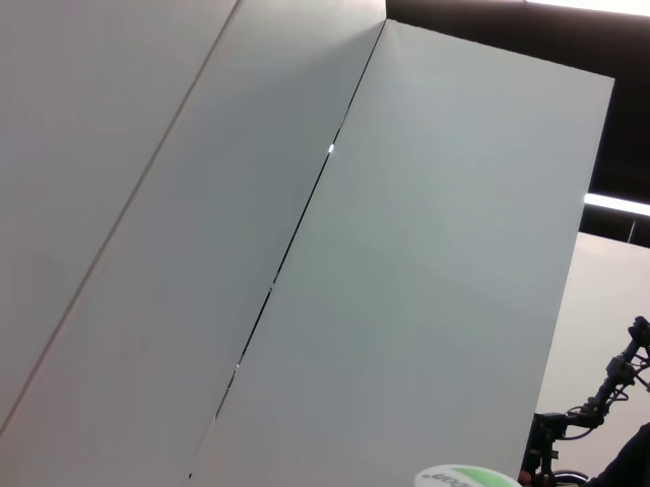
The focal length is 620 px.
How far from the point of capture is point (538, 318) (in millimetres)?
846

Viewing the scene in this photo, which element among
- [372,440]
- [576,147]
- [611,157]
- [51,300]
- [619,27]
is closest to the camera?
[51,300]

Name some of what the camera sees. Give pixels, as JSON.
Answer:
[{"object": "cap", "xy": [467, 475]}]

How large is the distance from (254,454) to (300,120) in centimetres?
44.3

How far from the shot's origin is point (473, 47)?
1000 millimetres

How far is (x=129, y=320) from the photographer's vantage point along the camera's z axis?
573 millimetres

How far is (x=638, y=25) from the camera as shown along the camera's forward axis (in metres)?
2.60

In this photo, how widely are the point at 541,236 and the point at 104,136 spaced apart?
25.06 inches

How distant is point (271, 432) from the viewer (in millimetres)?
825

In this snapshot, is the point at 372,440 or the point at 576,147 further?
the point at 576,147

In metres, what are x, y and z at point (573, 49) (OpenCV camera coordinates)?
(1.155, -0.896, 2.833)

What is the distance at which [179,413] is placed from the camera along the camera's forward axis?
2.392 feet

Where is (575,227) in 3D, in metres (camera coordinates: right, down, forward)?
(0.364, -0.026, 0.885)

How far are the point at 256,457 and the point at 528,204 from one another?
52.1cm

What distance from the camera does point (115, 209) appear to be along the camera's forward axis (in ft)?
1.67

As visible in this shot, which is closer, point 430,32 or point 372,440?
point 372,440

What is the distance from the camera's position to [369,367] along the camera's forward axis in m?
0.84

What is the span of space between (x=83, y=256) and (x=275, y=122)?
326mm
